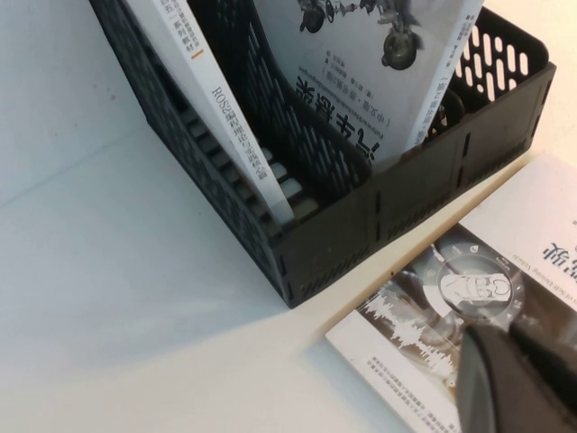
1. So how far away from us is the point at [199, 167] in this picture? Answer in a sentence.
In camera coordinates, the point at [199, 167] has a depth of 44cm.
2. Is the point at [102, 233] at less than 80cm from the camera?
yep
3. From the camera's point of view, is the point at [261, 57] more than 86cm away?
nope
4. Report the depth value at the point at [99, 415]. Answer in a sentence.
The point at [99, 415] appears at a camera distance of 41cm.
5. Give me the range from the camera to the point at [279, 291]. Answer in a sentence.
The point at [279, 291] sits 43cm from the camera.
